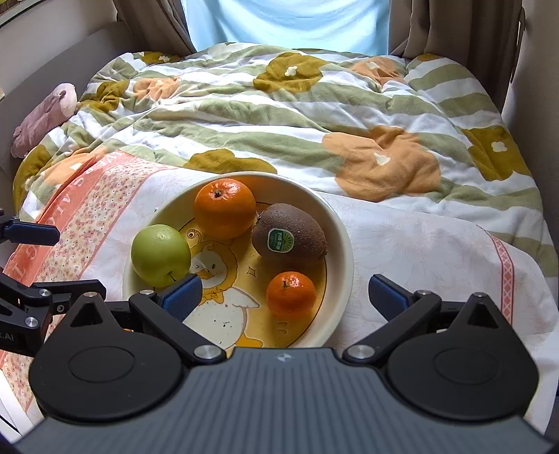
The spot at pixel column 255, row 242 appears at a camera distance of 8in.
The depth at the spot at pixel column 67, row 128 is 30in.
The depth of the spot at pixel column 62, row 181 is 24in.
Checking the spot at pixel column 224, row 34 against the spot at pixel column 157, row 244, the farther from the camera turns out to be the spot at pixel column 224, row 34.
The spot at pixel column 502, row 247 appears at a camera distance of 8in.
